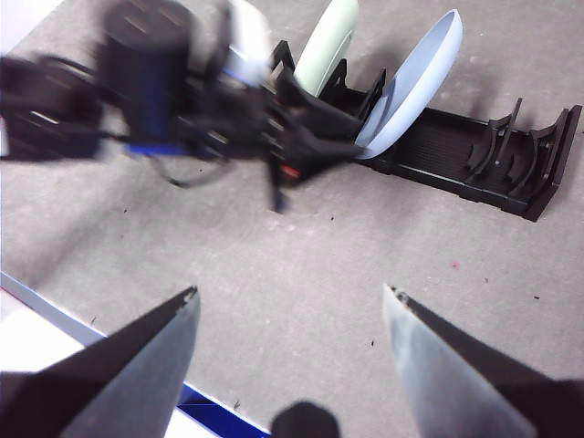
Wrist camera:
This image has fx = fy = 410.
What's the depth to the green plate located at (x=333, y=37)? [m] 0.445 metres
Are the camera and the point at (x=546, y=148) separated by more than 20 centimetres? yep
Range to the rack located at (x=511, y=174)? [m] 0.513 metres
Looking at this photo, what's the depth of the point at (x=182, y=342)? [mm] 111 millimetres
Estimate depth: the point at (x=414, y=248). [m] 0.501 metres
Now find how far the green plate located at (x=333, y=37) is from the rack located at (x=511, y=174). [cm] 27.5 centimetres
